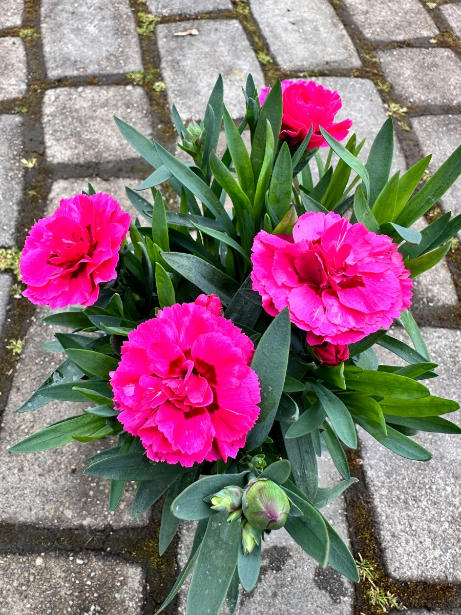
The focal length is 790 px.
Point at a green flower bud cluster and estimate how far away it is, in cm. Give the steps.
Position in the image: (253, 508)
Edges: (206, 500), (288, 514)
Span in pixels = sqrt((288 - 206)^2 + (514 - 500)^2) = 83 px
True span: about 2.7 cm
Distance = focal length * true span / span in pixels = 790 * 2.7 / 83 = 25.7 cm
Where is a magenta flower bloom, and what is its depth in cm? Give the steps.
Position in the image: (188, 384)
Edges: (185, 303), (189, 467)
Span in pixels = sqrt((189 - 185)^2 + (467 - 303)^2) = 164 px
True span: about 5.4 cm
Distance = focal length * true span / span in pixels = 790 * 5.4 / 164 = 26.0 cm
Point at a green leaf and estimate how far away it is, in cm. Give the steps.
Position in the image: (270, 375)
Edges: (255, 448), (282, 310)
Span in pixels = sqrt((282 - 255)^2 + (448 - 310)^2) = 141 px
True span: about 5.0 cm
Distance = focal length * true span / span in pixels = 790 * 5.0 / 141 = 28.0 cm
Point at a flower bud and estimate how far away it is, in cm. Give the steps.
Position in the image: (265, 505)
Edges: (253, 482), (277, 529)
Span in pixels = sqrt((277 - 253)^2 + (529 - 482)^2) = 53 px
True span: about 1.7 cm
Distance = focal length * true span / span in pixels = 790 * 1.7 / 53 = 25.3 cm
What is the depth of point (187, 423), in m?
0.258
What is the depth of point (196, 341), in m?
0.260
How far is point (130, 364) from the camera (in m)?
0.264
